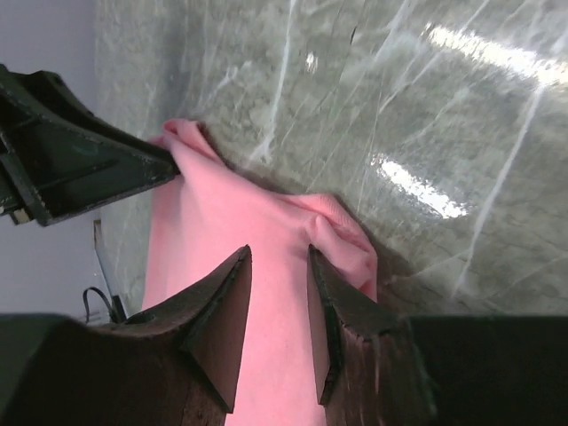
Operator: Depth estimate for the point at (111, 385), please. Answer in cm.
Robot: about 4.1 centimeters
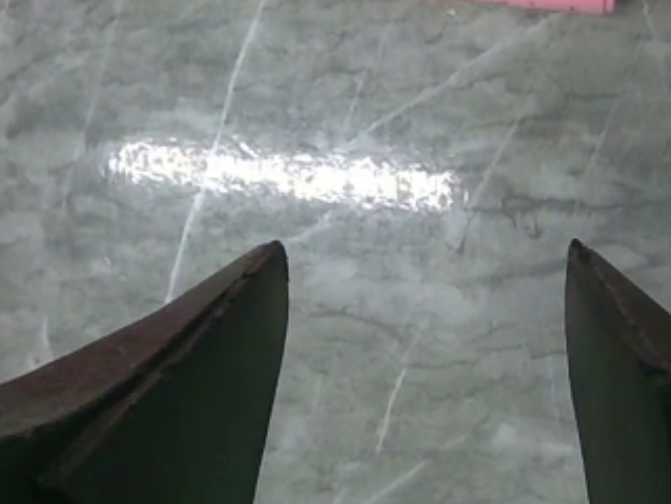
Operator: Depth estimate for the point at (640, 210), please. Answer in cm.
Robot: about 20.4 centimeters
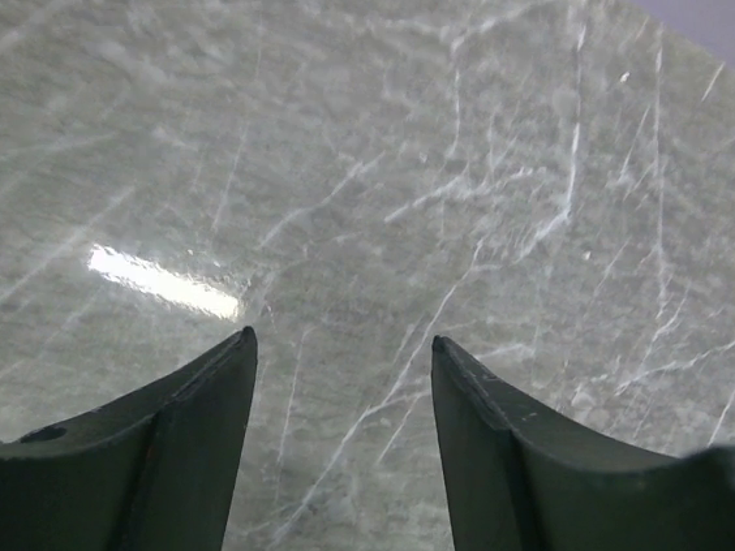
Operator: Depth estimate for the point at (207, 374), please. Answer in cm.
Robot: about 10.7 centimeters
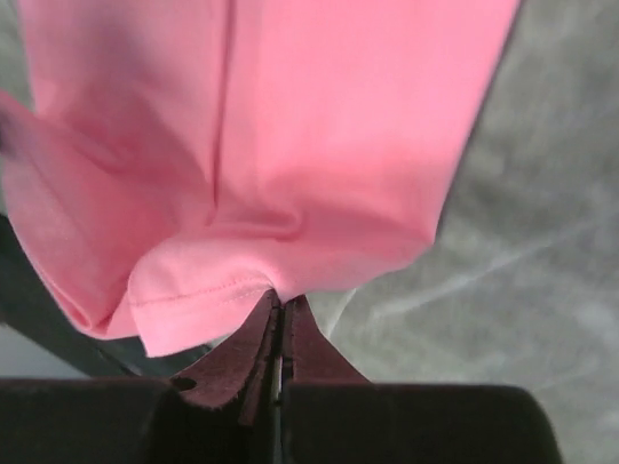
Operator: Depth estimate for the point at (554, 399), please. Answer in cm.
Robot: about 24.1 centimeters
